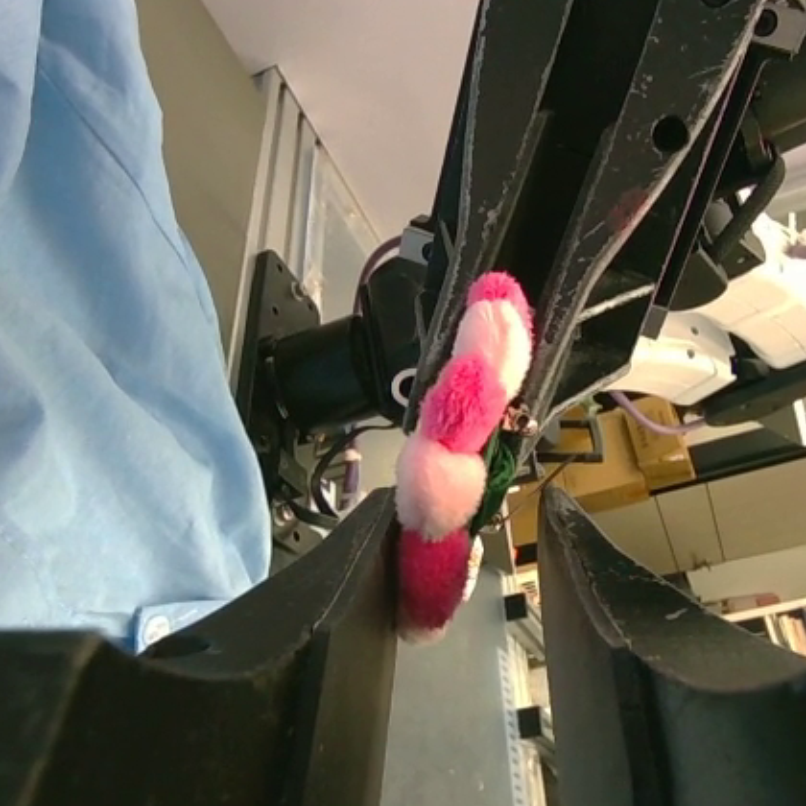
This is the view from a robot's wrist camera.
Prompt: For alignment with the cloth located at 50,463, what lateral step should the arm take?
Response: 13.2 cm to the left

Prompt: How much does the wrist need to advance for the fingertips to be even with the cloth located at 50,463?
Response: 5.5 cm

